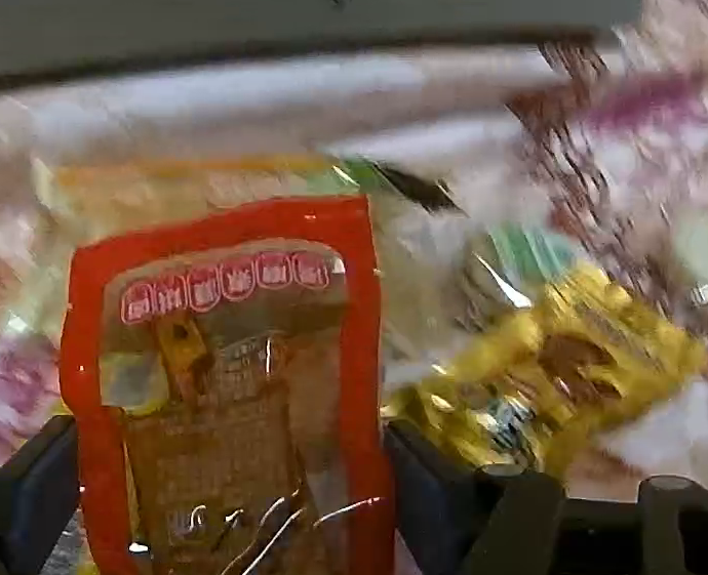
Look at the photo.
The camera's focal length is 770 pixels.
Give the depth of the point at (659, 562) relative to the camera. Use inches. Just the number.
3.1
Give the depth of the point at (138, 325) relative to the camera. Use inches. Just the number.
5.9
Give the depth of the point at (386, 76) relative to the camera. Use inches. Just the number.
12.2
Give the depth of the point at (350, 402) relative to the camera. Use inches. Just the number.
5.9
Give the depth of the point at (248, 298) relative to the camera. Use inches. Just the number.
6.1
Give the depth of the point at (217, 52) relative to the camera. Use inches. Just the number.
11.2
